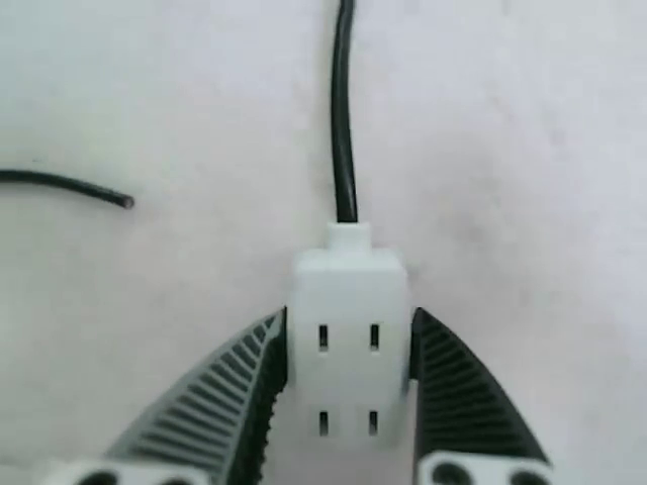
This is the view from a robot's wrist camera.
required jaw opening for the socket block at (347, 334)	3 centimeters.
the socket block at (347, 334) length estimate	5 centimeters.
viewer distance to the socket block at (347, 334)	11 centimeters.
